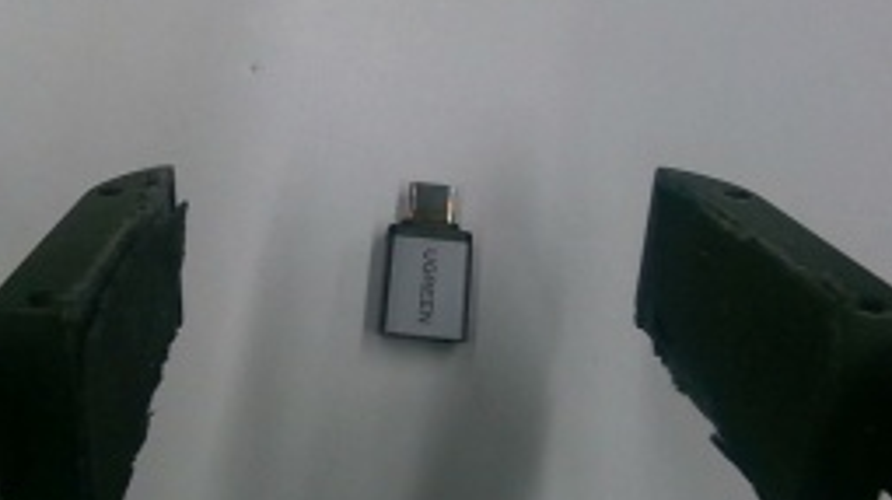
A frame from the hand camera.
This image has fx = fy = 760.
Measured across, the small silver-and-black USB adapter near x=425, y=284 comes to 0.014m.
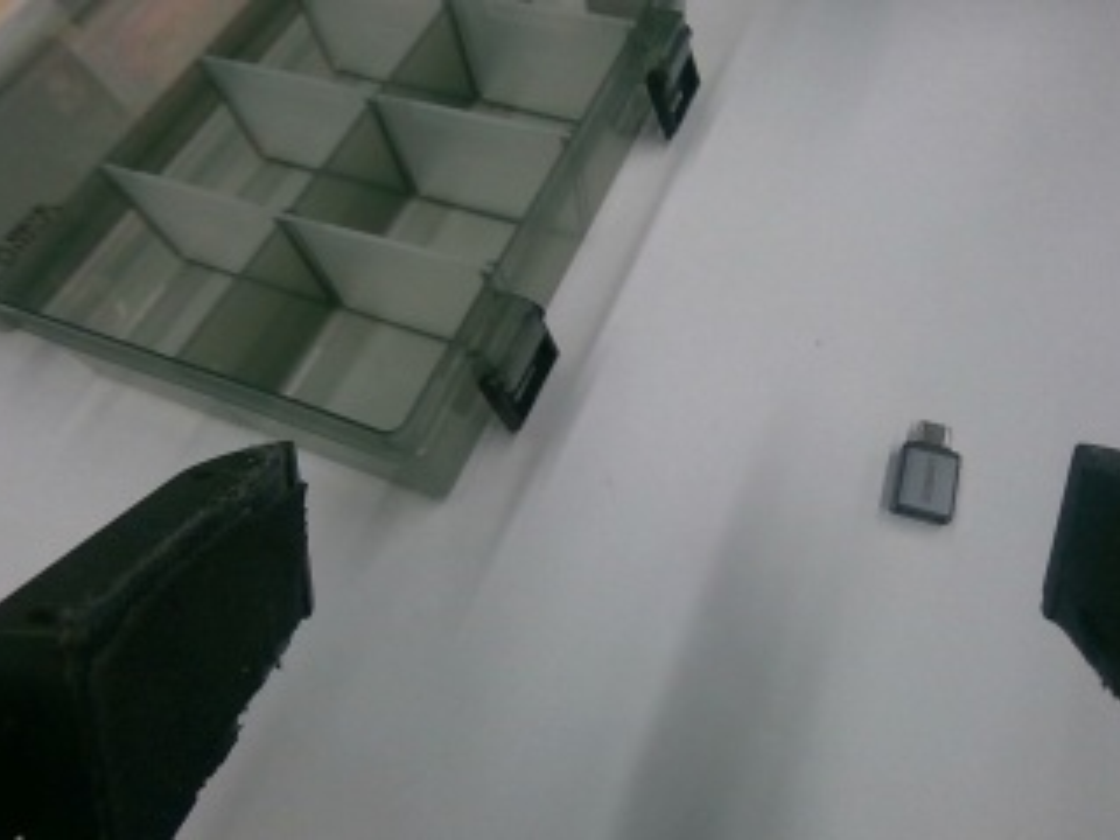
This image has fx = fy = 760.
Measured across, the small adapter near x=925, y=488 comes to 0.015m.
